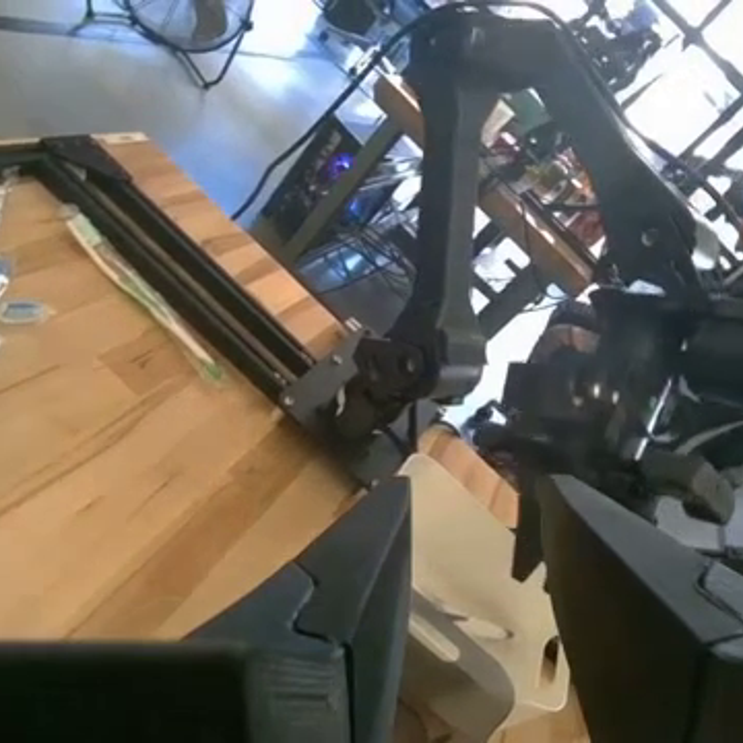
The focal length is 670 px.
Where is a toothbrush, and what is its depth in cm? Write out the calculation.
Position in the image: (81, 228)
Endpoints: (67, 216), (219, 377)
Apparent size = √((219 − 67)² + (377 − 216)²) = 221 px
Physical size ≈ 19.6 cm
Distance from the camera = focal length × physical size / apparent size = 670 × 19.6 / 221 = 59.4 cm
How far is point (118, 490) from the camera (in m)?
0.45
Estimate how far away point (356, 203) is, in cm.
242.4
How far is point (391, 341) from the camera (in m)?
0.57
